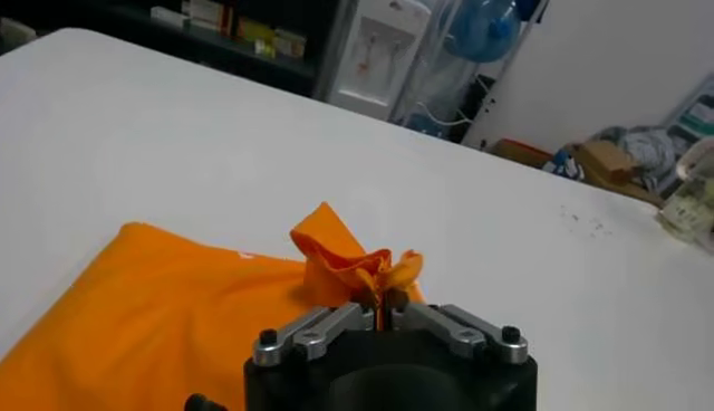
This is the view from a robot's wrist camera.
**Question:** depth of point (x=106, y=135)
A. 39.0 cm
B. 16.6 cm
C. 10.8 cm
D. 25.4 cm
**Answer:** A

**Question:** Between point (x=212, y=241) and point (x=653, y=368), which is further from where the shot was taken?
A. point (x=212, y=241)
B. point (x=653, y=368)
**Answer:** B

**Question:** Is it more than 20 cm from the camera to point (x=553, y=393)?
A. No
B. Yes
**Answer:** B

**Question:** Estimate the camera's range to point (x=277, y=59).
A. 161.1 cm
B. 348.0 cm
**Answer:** A

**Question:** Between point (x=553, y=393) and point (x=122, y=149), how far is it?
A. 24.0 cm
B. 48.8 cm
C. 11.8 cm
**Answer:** B

